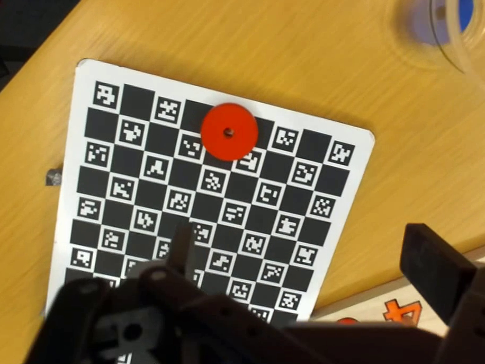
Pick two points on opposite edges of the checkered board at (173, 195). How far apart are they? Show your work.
Actual size ~ 19.9 cm
Edge pixels: (62, 181), (345, 217)
Size in pixels = sqrt((345 - 62)**2 + (217 - 181)**2) = 285 px
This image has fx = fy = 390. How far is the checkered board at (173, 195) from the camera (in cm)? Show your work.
Distance = focal length * actual size / size in pixels = 390 * 19.9 / 285 = 27.2 cm
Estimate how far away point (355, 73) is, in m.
0.255
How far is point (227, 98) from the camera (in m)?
0.250
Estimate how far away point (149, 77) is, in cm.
24.5
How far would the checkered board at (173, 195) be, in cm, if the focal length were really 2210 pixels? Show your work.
Distance = focal length * actual size / size in pixels = 2210 * 19.9 / 285 = 154.3 cm
